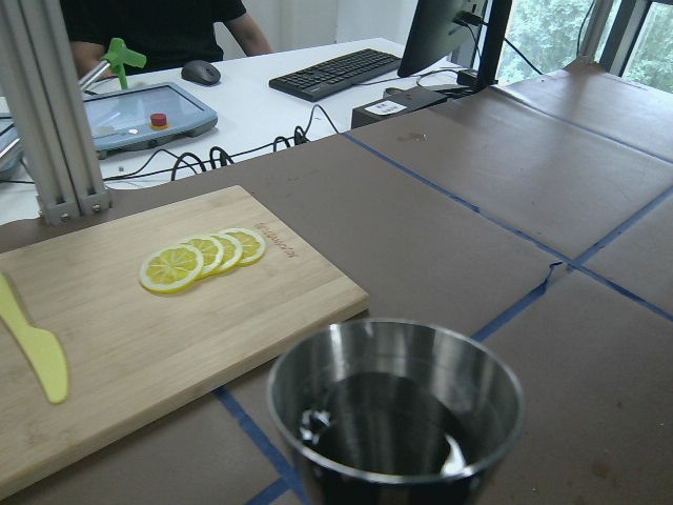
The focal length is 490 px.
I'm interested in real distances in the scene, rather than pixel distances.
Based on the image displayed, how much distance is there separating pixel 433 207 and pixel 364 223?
10.2cm

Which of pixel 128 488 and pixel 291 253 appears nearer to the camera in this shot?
pixel 128 488

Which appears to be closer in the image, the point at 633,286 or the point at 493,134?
the point at 633,286

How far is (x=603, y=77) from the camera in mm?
1153

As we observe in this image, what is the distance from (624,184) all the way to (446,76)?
2.466 ft

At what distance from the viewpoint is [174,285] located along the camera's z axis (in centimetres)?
43.2

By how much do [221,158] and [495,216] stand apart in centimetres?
39.6

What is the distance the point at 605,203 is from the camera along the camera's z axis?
2.177 ft

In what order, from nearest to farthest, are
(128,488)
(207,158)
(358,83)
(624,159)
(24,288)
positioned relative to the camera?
(128,488) < (24,288) < (624,159) < (207,158) < (358,83)

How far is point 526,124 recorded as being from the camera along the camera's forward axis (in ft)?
2.855

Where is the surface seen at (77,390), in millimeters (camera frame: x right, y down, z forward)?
(-185, 97, 347)

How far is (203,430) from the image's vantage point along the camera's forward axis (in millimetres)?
350

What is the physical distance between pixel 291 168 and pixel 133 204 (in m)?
0.213

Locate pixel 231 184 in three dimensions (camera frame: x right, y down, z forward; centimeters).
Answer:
(-13.3, -8.9, 62.0)

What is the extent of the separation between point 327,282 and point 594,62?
113.2 centimetres

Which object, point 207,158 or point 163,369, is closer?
point 163,369

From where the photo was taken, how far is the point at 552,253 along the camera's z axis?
560mm

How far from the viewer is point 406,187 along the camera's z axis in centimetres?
65.3

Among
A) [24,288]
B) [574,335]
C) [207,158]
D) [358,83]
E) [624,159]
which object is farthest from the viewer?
[358,83]

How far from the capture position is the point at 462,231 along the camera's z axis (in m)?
0.581

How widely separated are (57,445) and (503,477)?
0.980ft

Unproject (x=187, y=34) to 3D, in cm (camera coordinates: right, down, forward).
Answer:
(-45.0, -66.6, 147.3)

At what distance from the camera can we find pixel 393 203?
0.619 m
